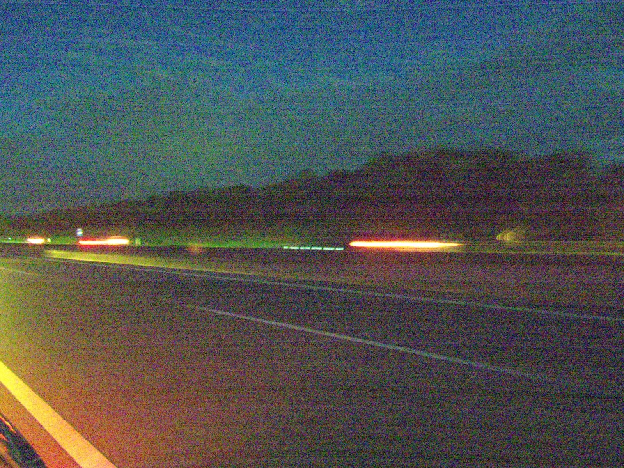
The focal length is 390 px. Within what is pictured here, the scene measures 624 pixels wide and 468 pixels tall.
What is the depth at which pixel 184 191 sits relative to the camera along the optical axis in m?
67.3

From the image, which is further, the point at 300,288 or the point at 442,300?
the point at 300,288

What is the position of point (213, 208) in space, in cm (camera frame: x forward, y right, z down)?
(5699, -1447, -357)

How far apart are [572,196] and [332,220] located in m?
22.2

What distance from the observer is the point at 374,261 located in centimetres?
1096

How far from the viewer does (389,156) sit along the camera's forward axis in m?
43.6

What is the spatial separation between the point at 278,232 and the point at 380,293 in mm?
36632

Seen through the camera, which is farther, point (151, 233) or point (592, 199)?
point (151, 233)

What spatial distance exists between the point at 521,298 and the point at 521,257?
3.30ft

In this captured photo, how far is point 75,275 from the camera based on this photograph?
15660 mm

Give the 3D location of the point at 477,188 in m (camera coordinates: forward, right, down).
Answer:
(32.26, 13.68, -3.68)

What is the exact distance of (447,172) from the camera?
36.0 meters

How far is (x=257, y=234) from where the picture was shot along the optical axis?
1893 inches

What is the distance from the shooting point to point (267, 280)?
12655 millimetres

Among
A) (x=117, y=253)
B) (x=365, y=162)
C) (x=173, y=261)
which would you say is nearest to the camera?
(x=173, y=261)

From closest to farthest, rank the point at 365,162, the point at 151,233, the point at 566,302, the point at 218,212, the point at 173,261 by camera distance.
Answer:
the point at 566,302 → the point at 173,261 → the point at 365,162 → the point at 218,212 → the point at 151,233

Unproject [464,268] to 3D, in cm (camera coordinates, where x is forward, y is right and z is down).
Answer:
(932, 364, 80)

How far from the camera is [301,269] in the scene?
12727mm

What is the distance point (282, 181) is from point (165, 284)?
4390cm

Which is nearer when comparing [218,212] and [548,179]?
[548,179]

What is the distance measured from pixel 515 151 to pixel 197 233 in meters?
42.9

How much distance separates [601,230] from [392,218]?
16782 mm

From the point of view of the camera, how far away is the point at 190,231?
59.9 metres
